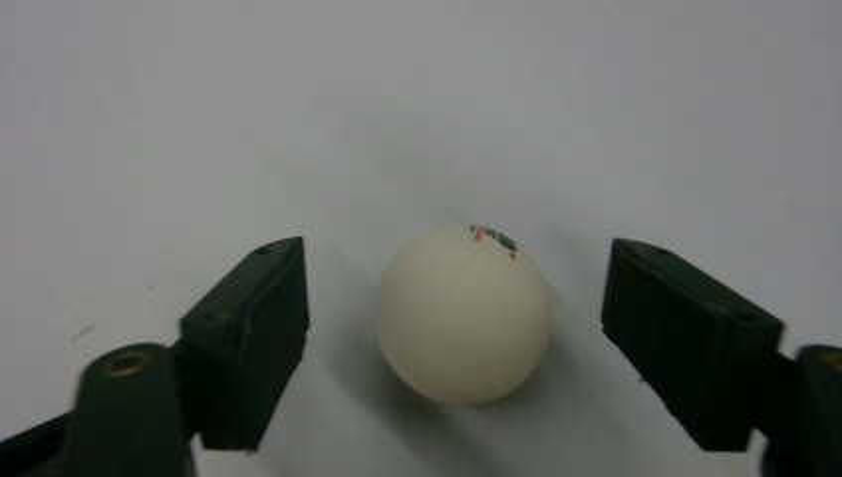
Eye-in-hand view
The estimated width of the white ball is 3.7 centimetres.
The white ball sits 8.5 centimetres from the camera.
